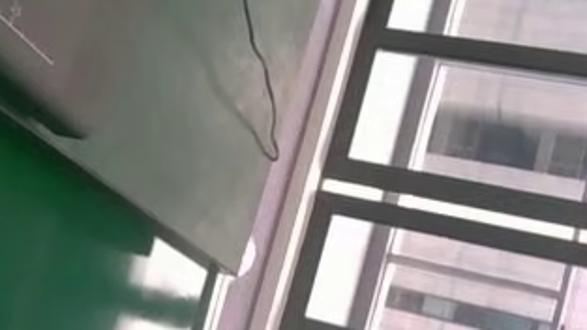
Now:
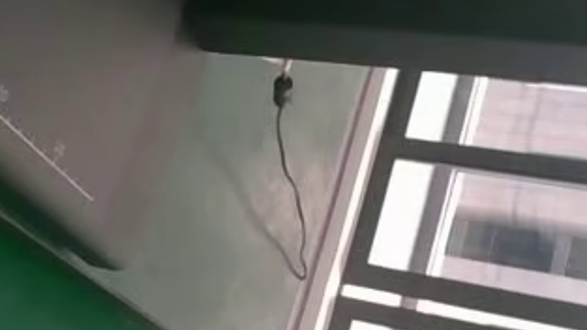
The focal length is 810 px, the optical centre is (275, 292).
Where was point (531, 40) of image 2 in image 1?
out of view
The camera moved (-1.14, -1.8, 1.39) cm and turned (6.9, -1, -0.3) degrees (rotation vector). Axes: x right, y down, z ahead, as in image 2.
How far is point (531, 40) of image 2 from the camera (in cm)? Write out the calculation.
In image 1: out of view, so can't triangulate
Depth by eye ≈ 38.3 cm
